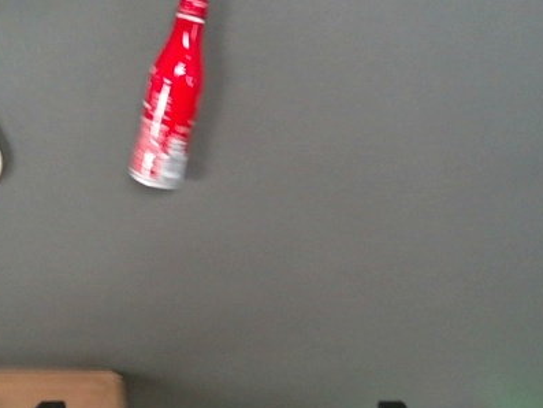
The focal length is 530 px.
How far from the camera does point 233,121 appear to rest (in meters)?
0.57

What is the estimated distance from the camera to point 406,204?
597 mm

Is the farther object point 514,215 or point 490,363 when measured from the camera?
point 490,363

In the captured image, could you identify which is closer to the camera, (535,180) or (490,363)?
(535,180)

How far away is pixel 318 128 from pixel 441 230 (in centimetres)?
18.5

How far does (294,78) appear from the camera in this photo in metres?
0.56

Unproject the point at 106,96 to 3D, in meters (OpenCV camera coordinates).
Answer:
(-0.175, -0.113, 0.553)

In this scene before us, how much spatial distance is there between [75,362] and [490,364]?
1.680 feet

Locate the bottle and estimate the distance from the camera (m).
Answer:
[173,91], 0.517 m

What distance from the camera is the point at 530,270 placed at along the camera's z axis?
62.3 centimetres

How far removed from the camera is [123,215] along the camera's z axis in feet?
1.92

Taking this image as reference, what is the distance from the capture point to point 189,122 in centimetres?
53.7

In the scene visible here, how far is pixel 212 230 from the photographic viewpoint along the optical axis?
594mm

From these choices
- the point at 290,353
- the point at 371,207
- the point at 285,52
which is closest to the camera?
the point at 285,52

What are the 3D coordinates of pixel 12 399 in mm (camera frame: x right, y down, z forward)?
(-294, 222, 574)

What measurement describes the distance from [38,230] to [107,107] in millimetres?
162

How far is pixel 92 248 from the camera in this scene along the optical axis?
59.3cm

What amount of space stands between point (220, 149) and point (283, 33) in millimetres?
136
